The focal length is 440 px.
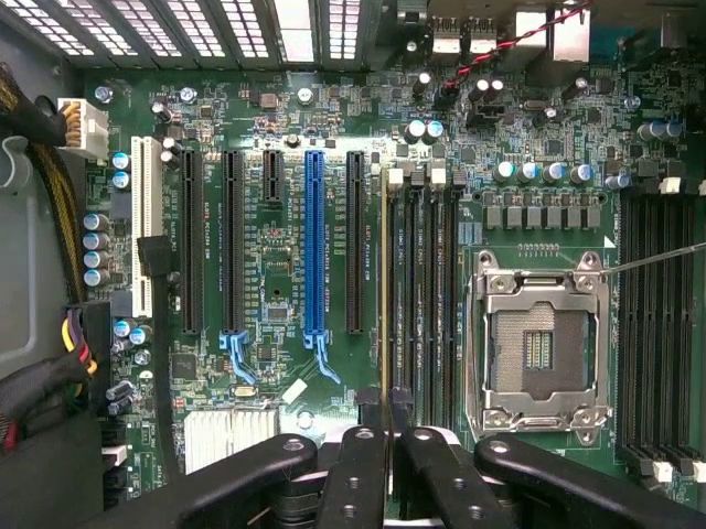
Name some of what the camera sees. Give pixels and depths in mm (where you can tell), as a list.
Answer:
- ram [383, 288]
- CPU socket [536, 347]: 224 mm
- motherboard [275, 142]: 219 mm

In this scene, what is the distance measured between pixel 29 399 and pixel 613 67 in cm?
30.3

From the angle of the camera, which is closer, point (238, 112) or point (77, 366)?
point (77, 366)

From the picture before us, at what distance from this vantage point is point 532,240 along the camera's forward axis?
0.225 meters

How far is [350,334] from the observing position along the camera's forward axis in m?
0.222

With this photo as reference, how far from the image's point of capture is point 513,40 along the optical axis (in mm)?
182

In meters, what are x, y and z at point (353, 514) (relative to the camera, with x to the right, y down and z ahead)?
(0.000, 0.042, 0.074)

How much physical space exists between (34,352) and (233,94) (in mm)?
152

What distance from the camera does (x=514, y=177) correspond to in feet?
0.735

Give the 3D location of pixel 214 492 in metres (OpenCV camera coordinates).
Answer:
(-0.026, 0.042, 0.081)

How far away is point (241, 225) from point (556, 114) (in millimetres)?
172

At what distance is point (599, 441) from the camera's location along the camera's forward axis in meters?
0.229

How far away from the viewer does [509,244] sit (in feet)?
0.736

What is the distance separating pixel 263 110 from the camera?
0.219m

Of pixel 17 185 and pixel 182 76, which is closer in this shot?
pixel 17 185

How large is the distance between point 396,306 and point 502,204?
3.00 inches

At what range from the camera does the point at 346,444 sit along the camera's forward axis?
0.338ft

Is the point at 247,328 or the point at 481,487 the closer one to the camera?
the point at 481,487
